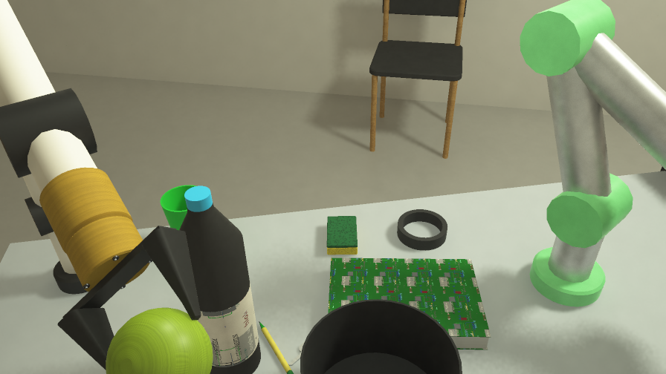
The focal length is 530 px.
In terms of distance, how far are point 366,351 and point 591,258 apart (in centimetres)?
38.6

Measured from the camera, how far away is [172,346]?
1.181 ft

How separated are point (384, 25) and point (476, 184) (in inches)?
38.03

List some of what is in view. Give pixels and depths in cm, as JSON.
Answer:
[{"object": "bottle", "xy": [221, 285], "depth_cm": 65.1}, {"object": "sponge", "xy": [342, 235], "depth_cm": 98.7}, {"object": "pen", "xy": [276, 349], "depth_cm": 80.1}]

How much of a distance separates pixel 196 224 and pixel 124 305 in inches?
14.32

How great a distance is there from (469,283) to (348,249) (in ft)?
0.735

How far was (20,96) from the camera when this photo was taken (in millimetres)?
470

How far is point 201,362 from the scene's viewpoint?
14.61 inches

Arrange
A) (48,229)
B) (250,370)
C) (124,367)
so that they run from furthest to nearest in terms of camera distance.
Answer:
1. (48,229)
2. (250,370)
3. (124,367)

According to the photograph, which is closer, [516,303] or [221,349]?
[221,349]

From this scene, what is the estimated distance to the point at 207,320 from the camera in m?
0.684

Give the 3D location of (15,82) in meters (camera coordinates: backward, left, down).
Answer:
(-0.475, 0.285, -0.094)

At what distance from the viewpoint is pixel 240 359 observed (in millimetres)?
741

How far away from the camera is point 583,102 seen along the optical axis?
733 mm

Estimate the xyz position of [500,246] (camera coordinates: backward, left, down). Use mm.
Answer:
(-991, -314, 112)

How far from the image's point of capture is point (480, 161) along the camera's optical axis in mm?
2702

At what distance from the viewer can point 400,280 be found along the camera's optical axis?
88.3 cm

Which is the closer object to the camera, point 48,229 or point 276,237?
point 48,229
